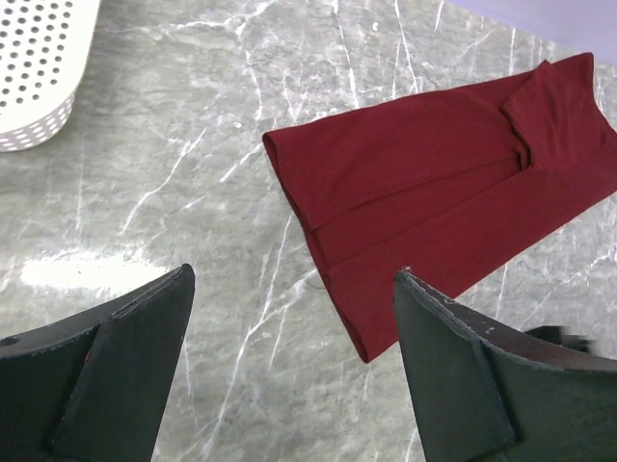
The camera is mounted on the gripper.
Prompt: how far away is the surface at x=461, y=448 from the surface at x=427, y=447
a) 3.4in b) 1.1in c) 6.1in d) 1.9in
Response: b

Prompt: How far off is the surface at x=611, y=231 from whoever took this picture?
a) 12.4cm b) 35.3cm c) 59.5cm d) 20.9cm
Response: c

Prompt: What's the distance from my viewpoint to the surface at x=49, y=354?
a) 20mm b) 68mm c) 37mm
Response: b

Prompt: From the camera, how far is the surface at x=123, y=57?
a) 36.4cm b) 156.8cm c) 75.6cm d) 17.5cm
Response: a

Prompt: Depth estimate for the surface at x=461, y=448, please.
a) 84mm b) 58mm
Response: a

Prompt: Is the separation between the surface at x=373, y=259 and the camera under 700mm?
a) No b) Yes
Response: b

